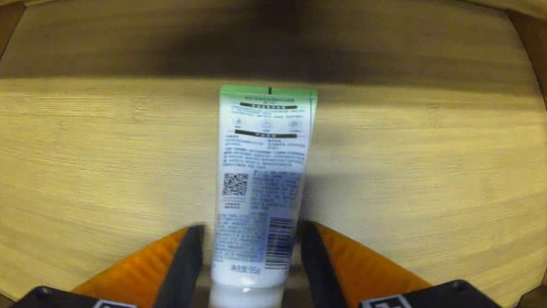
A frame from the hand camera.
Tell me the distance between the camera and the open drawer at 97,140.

16.8cm

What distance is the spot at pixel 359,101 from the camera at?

18.0cm

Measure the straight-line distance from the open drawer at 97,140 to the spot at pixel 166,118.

5.0cm

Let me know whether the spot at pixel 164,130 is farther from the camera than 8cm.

yes

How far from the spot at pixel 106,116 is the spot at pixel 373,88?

17.5cm

